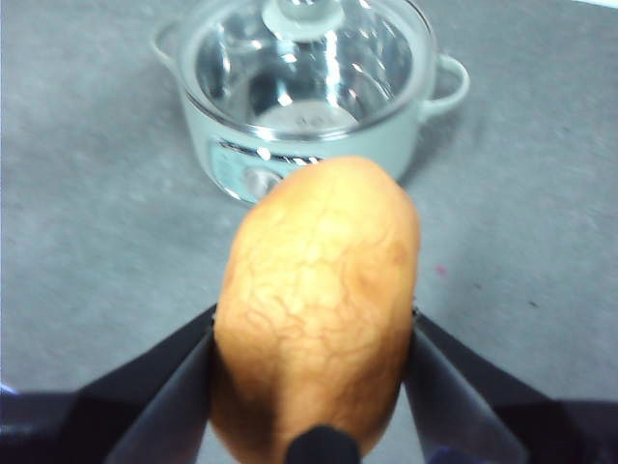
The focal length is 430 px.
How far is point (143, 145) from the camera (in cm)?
51.6
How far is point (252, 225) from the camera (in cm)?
10.5
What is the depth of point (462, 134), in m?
0.529
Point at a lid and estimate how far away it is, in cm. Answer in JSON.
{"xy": [280, 70], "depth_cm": 50.2}
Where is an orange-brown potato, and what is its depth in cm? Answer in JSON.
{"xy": [314, 323], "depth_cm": 8.8}
